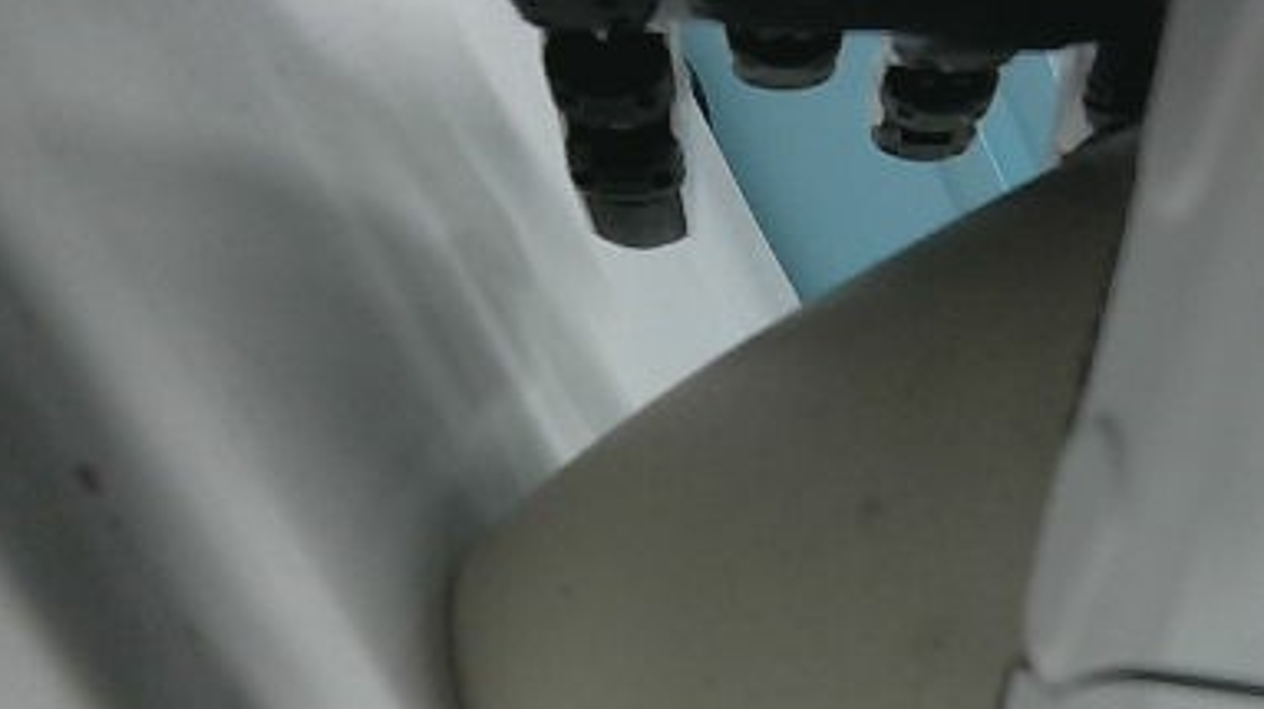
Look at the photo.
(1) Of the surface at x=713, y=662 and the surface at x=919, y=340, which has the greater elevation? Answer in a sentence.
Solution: It's the surface at x=919, y=340.
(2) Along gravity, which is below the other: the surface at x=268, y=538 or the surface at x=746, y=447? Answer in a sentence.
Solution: It's the surface at x=268, y=538.
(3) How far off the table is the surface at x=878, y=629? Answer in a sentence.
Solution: It's 4.9 cm up.
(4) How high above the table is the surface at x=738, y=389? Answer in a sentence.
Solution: It's 4.3 cm up.
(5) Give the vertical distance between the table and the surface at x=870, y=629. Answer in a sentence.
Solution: It's 4.8 cm up.
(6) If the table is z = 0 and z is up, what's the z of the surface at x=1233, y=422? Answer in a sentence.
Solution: It's 8.4 cm up.
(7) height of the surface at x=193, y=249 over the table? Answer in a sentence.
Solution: Its height is 0.0 cm.
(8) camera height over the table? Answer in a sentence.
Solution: The camera is at 7.6 cm.
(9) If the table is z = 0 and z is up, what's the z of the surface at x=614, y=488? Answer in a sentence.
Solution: Its height is 2.7 cm.
